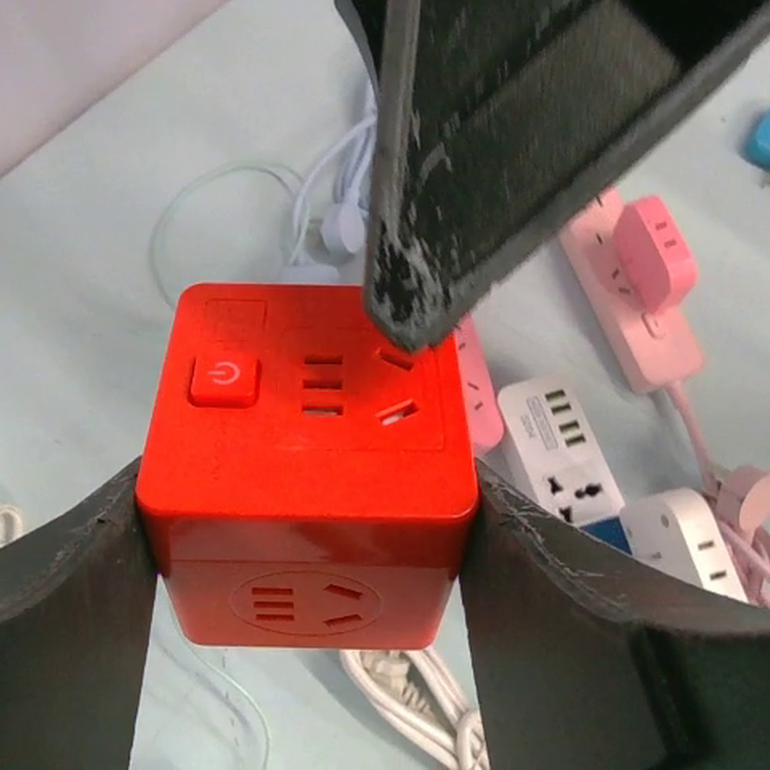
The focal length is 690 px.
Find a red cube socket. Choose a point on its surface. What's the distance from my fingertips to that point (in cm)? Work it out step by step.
Where the fingertips would meet: pixel (315, 474), depth: about 14.9 cm
Red cube socket: pixel (310, 480), depth: about 11.6 cm
Forward = object depth - fingertip depth = 11.6 - 14.9 = -3.3 cm
Right of the fingertips: about 0.0 cm
Down from the fingertips: about -0.3 cm
Straight-line distance = sqrt(forward^2 + right^2 + down^2) = sqrt((-3.3)^2 + 0.0^2 + (-0.3)^2) = 3.3 cm
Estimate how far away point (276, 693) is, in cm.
41.4
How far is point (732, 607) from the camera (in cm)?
7.1
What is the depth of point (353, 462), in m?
0.118
